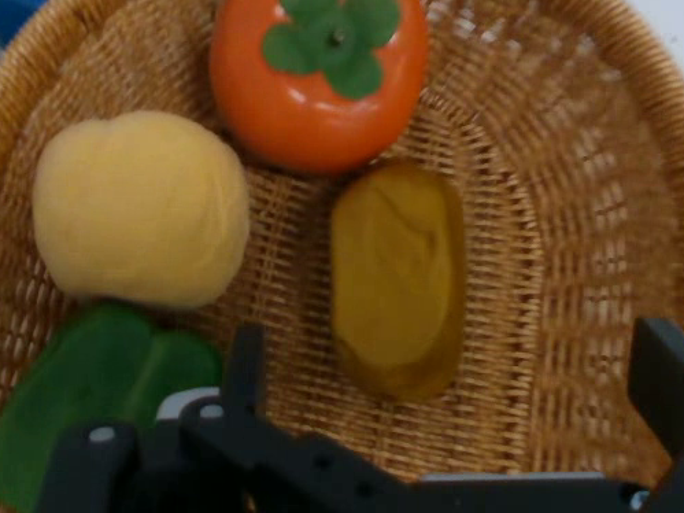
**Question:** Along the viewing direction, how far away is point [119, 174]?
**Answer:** 28 centimetres

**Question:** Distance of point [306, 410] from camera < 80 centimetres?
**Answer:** yes

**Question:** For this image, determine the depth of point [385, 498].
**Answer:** 11 centimetres

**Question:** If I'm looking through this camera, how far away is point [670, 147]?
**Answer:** 30 centimetres

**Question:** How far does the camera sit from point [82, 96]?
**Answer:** 33 centimetres

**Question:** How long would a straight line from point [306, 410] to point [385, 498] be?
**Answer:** 22 centimetres

